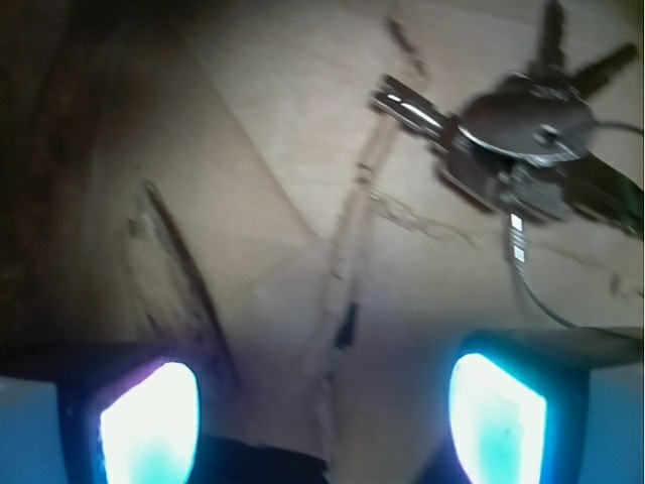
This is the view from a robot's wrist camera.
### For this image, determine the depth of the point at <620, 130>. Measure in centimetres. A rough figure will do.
About 9 cm.

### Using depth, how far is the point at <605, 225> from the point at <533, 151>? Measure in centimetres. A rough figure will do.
About 3 cm.

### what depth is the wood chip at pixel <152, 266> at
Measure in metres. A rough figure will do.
About 0.11 m.

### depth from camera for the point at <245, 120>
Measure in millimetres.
About 106 mm.

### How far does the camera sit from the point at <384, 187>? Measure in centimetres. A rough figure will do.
About 10 cm.

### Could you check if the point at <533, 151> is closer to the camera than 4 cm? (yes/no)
No.

